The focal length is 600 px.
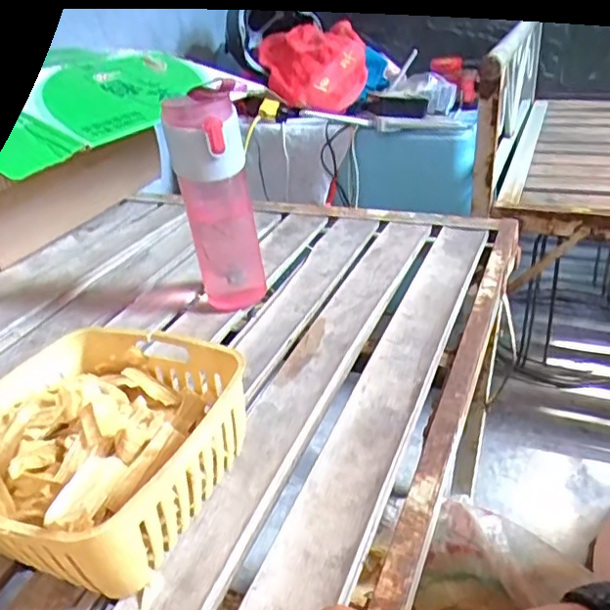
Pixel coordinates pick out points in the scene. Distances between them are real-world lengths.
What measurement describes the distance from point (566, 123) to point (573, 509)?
0.782 meters

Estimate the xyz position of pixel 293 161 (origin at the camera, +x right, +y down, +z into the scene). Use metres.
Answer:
(-0.024, -0.305, 1.284)

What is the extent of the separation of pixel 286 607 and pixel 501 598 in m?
0.350

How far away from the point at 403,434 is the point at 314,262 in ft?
1.014

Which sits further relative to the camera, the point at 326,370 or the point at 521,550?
the point at 521,550

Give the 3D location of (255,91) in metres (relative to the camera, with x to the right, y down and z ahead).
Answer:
(-0.070, -0.302, 0.851)

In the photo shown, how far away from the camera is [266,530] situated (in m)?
0.875

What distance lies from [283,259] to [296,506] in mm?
380

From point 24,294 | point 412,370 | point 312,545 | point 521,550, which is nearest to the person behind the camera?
point 312,545

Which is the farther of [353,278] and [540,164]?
[540,164]

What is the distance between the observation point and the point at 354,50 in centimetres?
125.3

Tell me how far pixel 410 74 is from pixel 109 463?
3.845ft

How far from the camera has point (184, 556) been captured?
0.400 m

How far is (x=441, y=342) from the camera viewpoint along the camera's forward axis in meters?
0.571

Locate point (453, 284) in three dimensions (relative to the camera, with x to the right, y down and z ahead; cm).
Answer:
(16.2, -2.2, 66.1)

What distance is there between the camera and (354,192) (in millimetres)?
1267

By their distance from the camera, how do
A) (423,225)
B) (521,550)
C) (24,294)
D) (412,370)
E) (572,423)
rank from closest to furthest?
(412,370) → (521,550) → (24,294) → (423,225) → (572,423)

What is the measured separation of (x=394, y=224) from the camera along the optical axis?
80.0 centimetres

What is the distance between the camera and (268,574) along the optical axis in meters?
0.385

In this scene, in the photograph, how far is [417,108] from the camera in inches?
46.90

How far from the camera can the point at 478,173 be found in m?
0.905

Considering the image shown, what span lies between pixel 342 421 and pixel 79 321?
33.3 cm

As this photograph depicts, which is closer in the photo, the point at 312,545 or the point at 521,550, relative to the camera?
the point at 312,545
